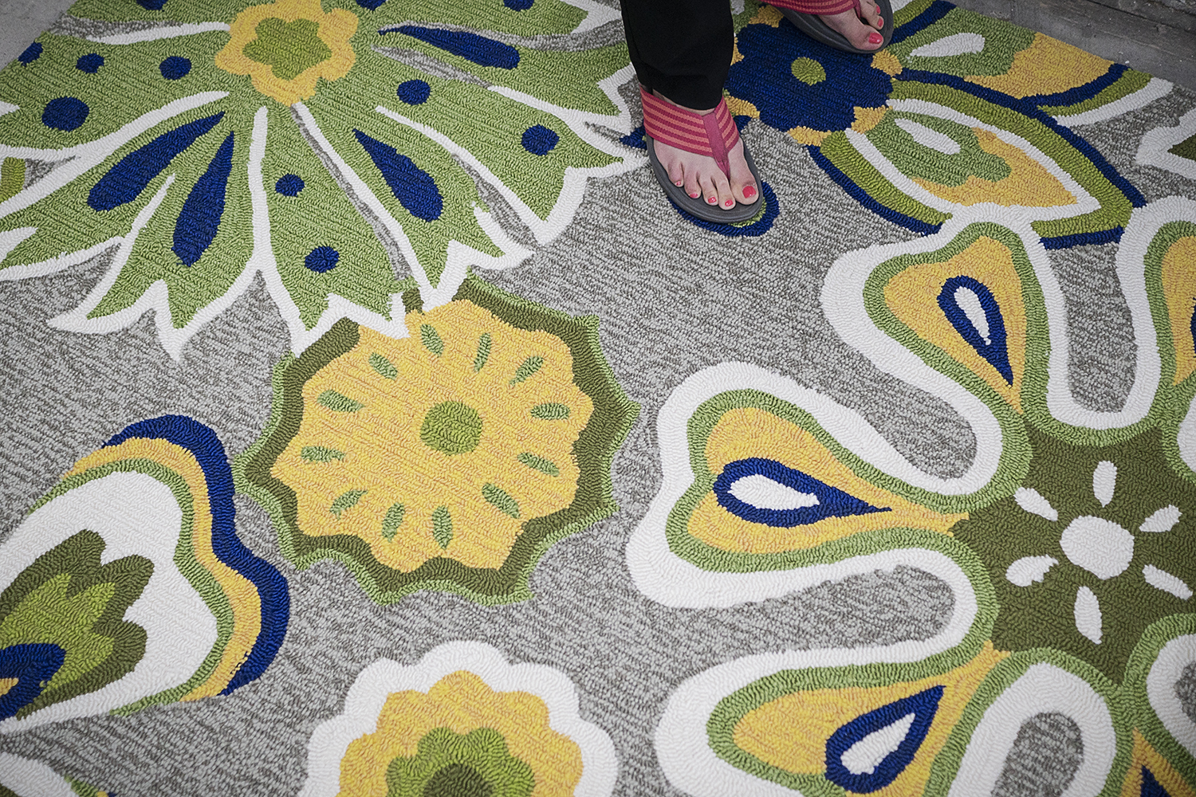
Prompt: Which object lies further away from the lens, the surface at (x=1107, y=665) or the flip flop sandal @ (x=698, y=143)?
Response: flip flop sandal @ (x=698, y=143)

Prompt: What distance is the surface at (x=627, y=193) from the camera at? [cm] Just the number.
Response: 117.3

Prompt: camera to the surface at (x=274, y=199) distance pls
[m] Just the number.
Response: 1.169

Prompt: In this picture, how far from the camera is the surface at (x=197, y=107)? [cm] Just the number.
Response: 123.2

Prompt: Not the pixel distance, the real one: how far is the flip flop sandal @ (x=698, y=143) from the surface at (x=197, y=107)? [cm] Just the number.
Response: 67.8

